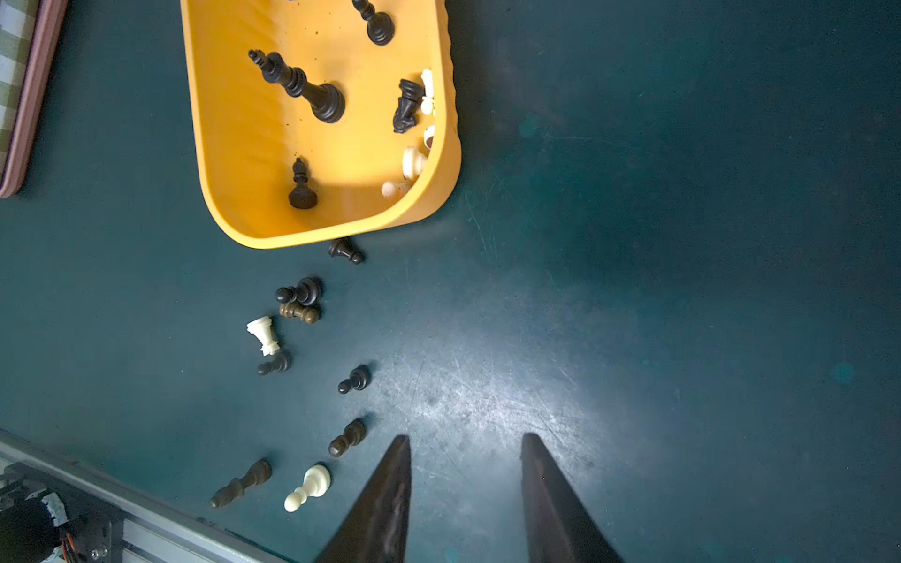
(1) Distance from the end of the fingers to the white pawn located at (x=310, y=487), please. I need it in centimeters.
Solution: 21.7
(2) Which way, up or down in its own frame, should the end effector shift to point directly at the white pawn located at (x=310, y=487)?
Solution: down
